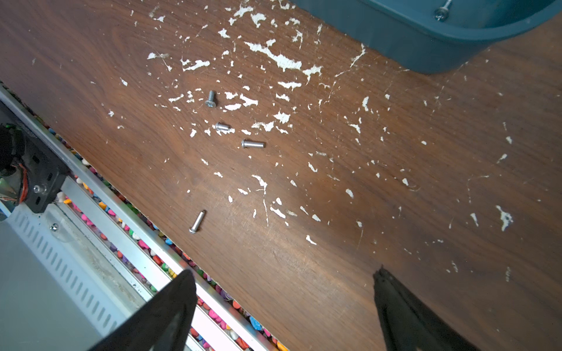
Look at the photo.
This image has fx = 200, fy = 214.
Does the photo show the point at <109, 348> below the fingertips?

yes

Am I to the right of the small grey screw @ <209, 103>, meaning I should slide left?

yes

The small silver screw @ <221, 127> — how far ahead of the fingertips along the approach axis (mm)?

143 millimetres

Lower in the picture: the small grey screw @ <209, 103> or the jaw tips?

the jaw tips

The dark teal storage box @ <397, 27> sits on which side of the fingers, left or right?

right

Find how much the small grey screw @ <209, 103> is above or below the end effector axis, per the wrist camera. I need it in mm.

up 54 millimetres

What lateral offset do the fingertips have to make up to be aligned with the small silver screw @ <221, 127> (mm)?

left 66 millimetres

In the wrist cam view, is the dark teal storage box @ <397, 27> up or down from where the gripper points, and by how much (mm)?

up 109 millimetres

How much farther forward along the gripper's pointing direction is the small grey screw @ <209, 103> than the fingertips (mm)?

155 millimetres

